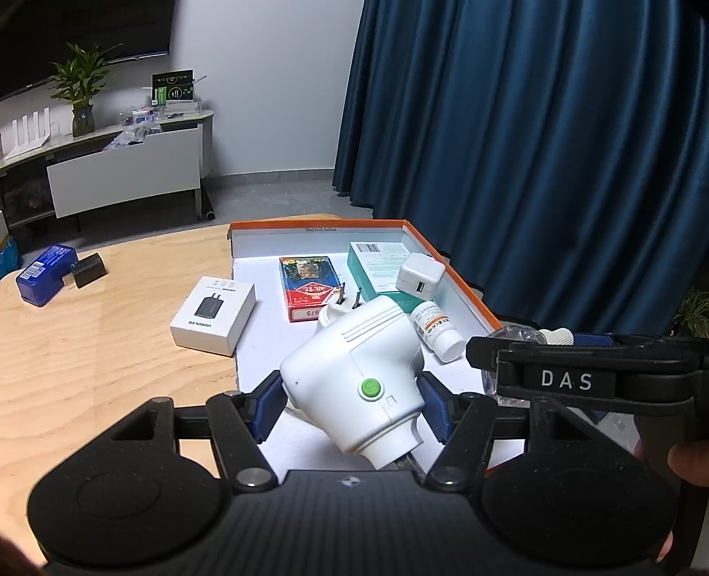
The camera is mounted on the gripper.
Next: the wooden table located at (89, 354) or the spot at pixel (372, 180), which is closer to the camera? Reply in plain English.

The wooden table located at (89, 354) sits closer.

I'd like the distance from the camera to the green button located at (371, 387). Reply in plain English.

Roughly 11.8 cm.

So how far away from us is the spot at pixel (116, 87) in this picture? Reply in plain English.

I'd say 93.5 cm.

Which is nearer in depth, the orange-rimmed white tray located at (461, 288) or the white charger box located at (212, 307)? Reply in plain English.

The white charger box is closer to the camera.

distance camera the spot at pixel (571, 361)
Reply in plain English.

Approximately 9.5 cm.

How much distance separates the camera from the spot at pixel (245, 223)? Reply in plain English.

36.1 cm, roughly.

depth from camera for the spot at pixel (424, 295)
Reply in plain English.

I'd say 31.3 cm.

